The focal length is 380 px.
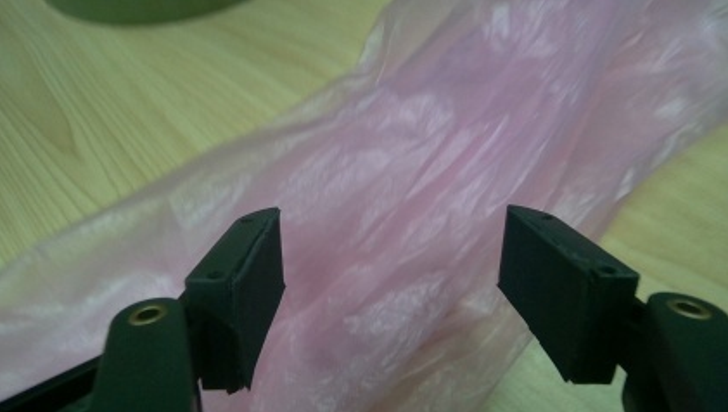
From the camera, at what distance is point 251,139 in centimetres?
15.9

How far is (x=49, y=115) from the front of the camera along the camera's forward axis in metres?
0.171

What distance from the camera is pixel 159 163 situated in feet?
0.507

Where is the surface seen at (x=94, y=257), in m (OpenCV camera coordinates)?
(-0.095, 0.018, 0.131)

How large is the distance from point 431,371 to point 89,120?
0.180m

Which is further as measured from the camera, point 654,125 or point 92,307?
point 654,125

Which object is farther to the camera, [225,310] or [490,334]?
[490,334]

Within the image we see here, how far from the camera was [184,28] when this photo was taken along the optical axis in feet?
0.688

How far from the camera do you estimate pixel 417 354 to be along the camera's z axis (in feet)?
0.377

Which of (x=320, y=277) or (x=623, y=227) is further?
(x=623, y=227)

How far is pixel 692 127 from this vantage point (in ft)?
0.555

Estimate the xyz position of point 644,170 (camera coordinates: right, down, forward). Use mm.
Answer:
(117, -15, 156)

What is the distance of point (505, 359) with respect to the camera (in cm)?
11.3

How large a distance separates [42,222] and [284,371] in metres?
0.121

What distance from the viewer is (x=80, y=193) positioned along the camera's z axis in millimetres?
147

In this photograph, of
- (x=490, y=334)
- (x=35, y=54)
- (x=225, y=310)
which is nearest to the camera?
(x=225, y=310)

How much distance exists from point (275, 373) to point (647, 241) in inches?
5.44

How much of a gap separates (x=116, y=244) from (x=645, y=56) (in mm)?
257

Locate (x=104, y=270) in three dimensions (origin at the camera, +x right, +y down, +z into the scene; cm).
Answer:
(-8.9, 2.2, 12.8)

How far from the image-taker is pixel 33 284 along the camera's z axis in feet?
0.411

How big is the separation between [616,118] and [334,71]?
134 mm

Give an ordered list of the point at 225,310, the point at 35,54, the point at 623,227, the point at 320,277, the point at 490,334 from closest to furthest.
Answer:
the point at 225,310, the point at 320,277, the point at 490,334, the point at 623,227, the point at 35,54
